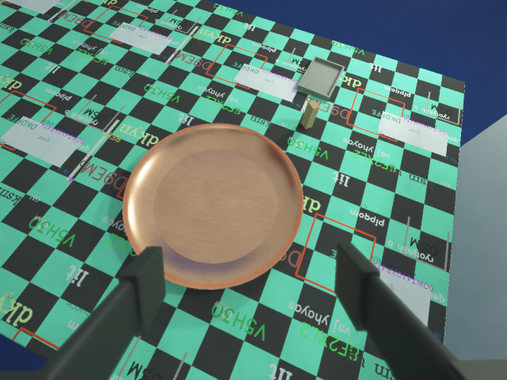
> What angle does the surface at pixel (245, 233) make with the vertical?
90 degrees
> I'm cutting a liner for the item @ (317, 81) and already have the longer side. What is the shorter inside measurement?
6.3 cm
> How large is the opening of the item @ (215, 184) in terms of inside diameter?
27.1 cm
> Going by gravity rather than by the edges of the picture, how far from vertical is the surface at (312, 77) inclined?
90 degrees
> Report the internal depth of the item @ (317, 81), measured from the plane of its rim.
0.8 cm
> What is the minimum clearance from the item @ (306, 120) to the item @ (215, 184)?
8.4 cm
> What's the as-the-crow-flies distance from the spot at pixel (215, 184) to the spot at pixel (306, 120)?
20.6 cm
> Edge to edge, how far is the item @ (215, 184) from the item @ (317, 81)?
16.0 cm
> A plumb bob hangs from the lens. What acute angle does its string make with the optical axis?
25 degrees
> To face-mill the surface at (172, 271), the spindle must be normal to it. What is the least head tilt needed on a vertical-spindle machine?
35 degrees
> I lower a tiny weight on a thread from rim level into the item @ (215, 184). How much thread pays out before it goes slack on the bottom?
2.6 cm
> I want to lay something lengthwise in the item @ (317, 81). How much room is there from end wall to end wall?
9.5 cm
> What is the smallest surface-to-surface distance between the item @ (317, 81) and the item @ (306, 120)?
6.6 cm
